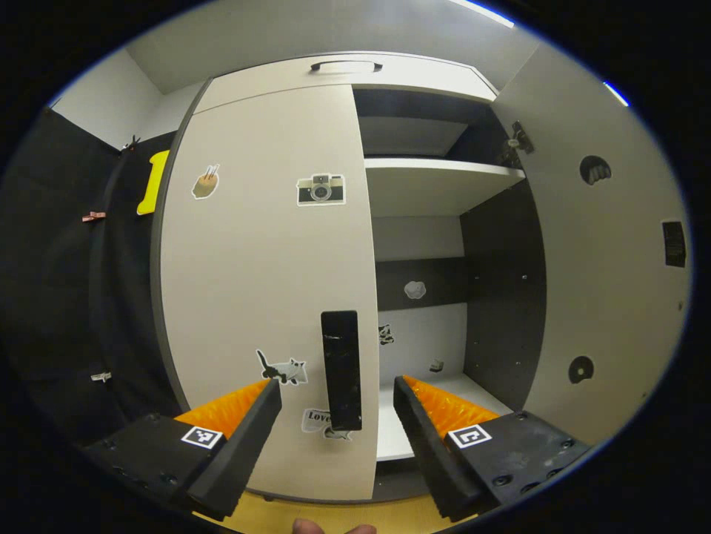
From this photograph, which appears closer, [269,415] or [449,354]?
[269,415]

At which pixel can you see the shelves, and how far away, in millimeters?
(441, 174), 289 millimeters

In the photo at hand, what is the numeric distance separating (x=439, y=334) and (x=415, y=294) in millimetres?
131

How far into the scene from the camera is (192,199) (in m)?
0.223

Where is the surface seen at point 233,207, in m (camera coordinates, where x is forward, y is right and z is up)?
(0.225, -0.128, 0.073)

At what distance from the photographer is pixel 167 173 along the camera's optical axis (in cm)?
22.2

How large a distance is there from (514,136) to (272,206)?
0.357 m

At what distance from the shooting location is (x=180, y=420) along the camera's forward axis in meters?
0.065

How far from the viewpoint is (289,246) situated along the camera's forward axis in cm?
22.3

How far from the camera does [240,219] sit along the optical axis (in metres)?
0.224

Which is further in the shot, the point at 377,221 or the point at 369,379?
the point at 377,221

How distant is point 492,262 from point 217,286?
0.450 metres

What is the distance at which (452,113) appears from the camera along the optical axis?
0.316m

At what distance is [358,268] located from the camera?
0.223 m

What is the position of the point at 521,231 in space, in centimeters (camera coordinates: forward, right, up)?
(30.8, 26.2, 6.4)

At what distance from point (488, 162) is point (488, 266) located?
227 millimetres

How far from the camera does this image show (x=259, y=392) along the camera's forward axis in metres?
0.121

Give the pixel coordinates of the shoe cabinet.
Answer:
(338,70)

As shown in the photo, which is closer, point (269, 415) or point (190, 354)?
point (269, 415)
